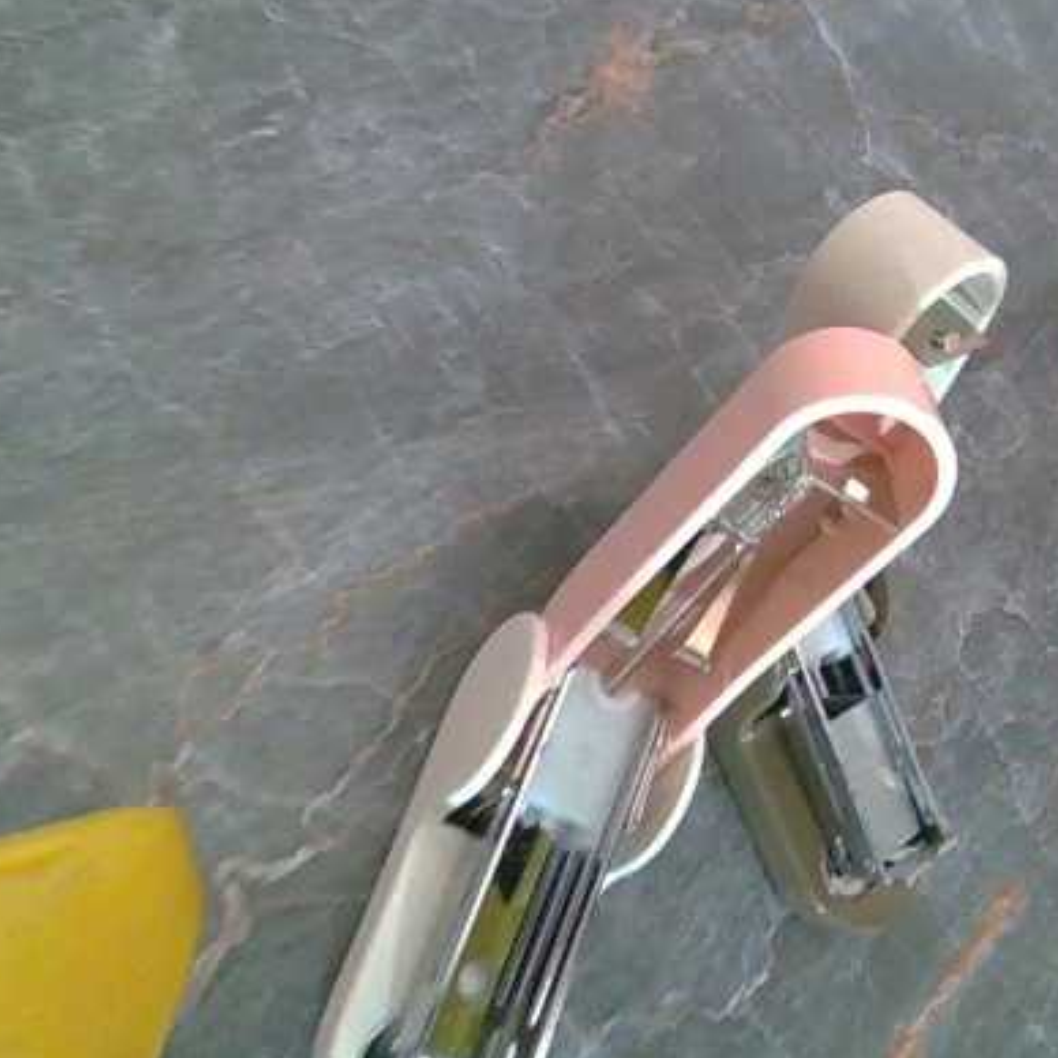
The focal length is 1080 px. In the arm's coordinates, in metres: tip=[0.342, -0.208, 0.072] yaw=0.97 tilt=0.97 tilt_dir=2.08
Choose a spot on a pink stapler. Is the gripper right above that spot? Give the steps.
Pink stapler: pixel (565, 756)
Where the gripper would land: (440, 868)
Error right in the picture ≈ 0.012 m
Error up in the picture ≈ 0.013 m
Picture right, in the arm's axes = (cos(yaw), sin(yaw)) = (cos(0.97), sin(0.97)) = (0.565, 0.825)
Picture up, in the arm's axes = (-sin(yaw), cos(yaw)) = (-0.825, 0.565)
Move = error right × picture right + error up × picture up = 0.012 × (0.565, 0.825) + 0.013 × (-0.825, 0.565) = (-0.004, 0.017) m
Target = tip + move = (0.342, -0.208) + (-0.004, 0.017) = (0.338, -0.191) m
Distance to move = √((-0.004)² + 0.017²) = 0.017 m
Lined up (within 0.02 m)? 0.017 < 0.02, so yes
